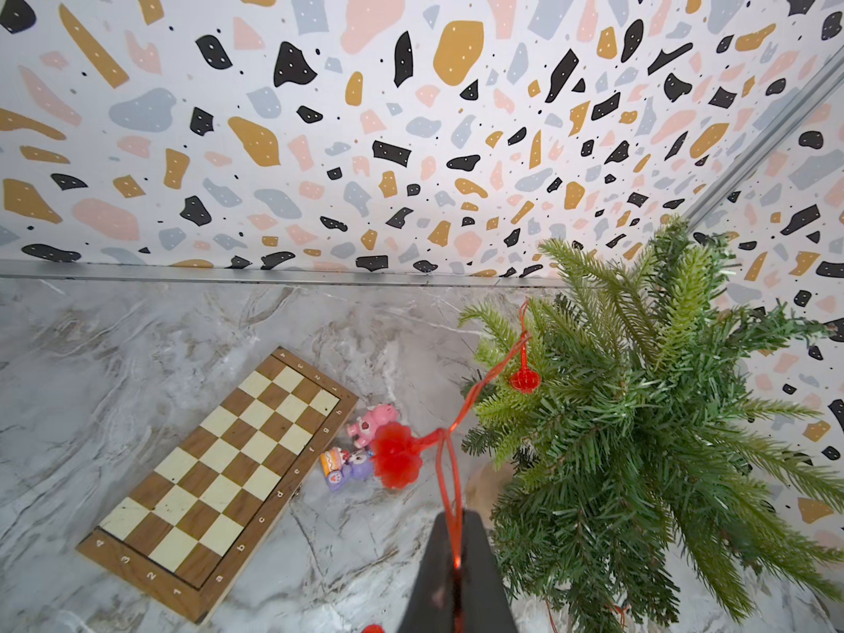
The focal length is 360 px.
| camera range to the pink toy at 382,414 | 45.0 centimetres |
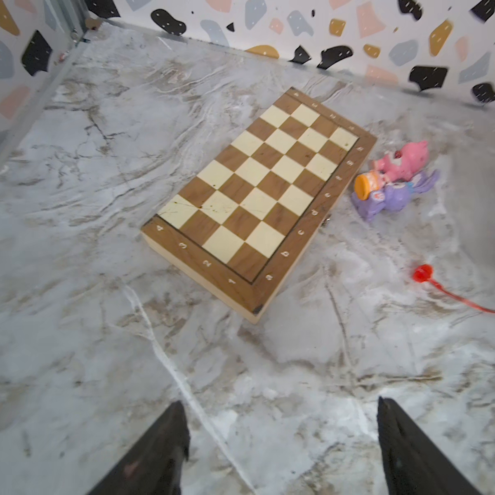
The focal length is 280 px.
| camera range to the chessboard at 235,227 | 24.5 centimetres |
